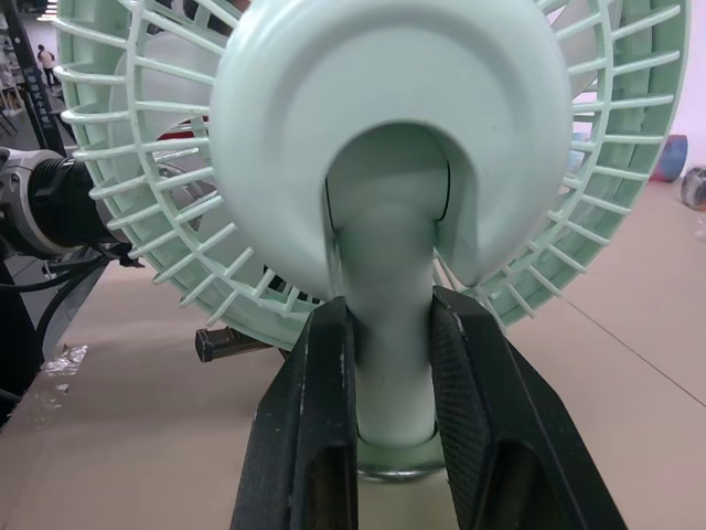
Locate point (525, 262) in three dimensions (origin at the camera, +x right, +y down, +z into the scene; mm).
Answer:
(44, -1, 111)

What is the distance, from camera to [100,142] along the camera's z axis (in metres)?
0.10

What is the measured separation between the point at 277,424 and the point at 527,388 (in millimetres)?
37

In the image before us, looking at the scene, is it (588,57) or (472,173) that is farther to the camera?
(588,57)

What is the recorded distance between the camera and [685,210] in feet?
1.66

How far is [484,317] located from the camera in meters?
0.07

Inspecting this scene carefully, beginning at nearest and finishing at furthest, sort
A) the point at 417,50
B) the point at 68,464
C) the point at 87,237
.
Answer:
the point at 417,50 < the point at 68,464 < the point at 87,237

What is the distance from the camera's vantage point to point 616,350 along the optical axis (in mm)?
288

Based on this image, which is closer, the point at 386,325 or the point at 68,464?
the point at 386,325

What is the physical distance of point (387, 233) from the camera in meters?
0.08

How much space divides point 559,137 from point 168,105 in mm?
78

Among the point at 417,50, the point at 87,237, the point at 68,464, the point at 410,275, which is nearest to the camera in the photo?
the point at 417,50

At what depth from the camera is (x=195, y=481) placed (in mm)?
212

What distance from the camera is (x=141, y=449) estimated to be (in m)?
0.23

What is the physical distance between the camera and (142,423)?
24.7 cm

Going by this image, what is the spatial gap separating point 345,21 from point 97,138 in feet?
0.23

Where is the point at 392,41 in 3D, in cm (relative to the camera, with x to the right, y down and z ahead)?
(0.5, -2.9, 5.6)

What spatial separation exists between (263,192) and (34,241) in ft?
0.93

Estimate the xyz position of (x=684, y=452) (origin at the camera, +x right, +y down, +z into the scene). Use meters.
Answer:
(0.166, 0.092, 0.216)

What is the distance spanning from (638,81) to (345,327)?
8.6 centimetres

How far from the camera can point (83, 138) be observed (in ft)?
0.32

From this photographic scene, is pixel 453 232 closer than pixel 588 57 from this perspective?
Yes

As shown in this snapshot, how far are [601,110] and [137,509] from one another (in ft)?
0.78
